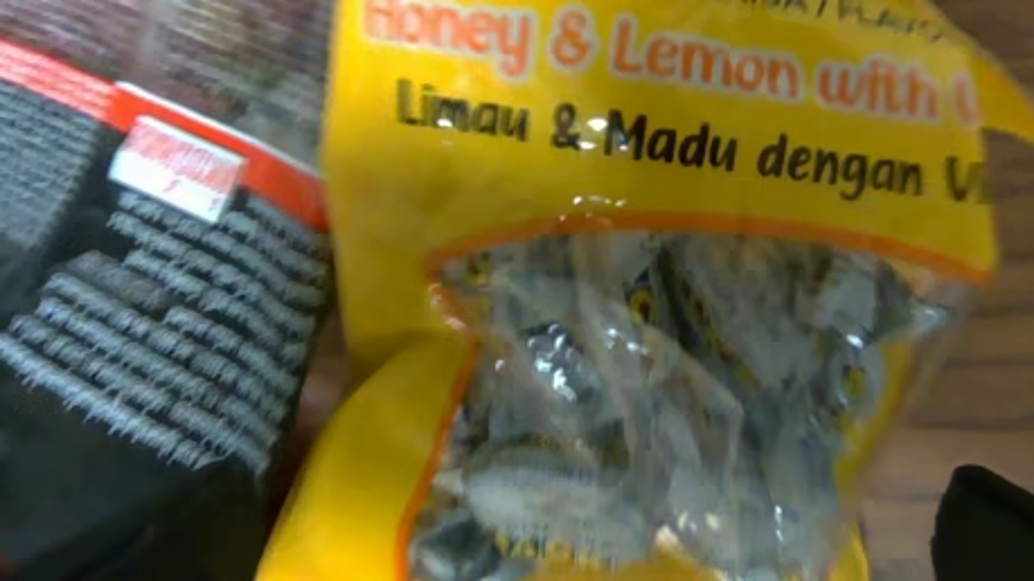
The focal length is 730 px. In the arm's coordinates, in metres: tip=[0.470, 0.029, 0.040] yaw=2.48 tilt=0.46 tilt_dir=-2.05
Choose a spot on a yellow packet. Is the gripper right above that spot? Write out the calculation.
Yellow packet: pixel (667, 104)
Going straight down, the gripper lands at: (584, 499)
Gap right in the picture ≈ 0.011 m
Gap up in the picture ≈ 0.048 m
Picture right, in the arm's axes = (cos(yaw), sin(yaw)) = (cos(2.48), sin(2.48)) = (-0.789, 0.614)
Picture up, in the arm's axes = (-sin(yaw), cos(yaw)) = (-0.614, -0.789)
Move = gap right × picture right + gap up × picture up = 0.011 × (-0.789, 0.614) + 0.048 × (-0.614, -0.789) = (-0.038, -0.031) m
Goal = tip + move = (0.470, 0.029) + (-0.038, -0.031) = (0.432, -0.002) m
Distance to move = √((-0.038)² + (-0.031)²) = 0.049 m
Lined up (within 0.02 m)? 0.049 ≥ 0.02, so no
